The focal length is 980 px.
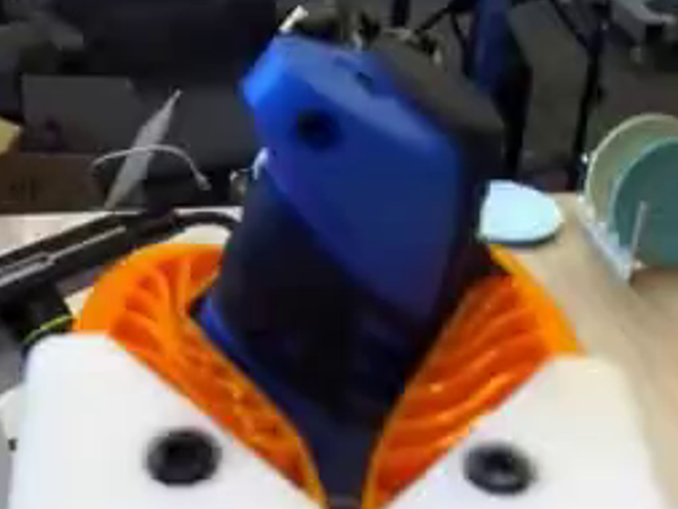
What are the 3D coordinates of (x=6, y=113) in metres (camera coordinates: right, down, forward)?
(-0.493, -0.210, 1.441)

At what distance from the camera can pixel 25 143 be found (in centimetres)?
123.4

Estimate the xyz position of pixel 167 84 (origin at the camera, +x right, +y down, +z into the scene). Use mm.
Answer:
(-329, -327, 1860)

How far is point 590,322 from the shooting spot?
0.827 m

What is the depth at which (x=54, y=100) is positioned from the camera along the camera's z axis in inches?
53.86

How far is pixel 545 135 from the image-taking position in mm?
2932

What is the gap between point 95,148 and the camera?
1.269 m

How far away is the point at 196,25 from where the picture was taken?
1887mm

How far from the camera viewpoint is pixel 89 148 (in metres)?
1.266

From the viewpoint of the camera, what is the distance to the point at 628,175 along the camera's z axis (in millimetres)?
855

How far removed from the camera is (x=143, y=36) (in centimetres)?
186.3

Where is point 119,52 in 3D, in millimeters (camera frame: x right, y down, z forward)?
(-421, -388, 1853)
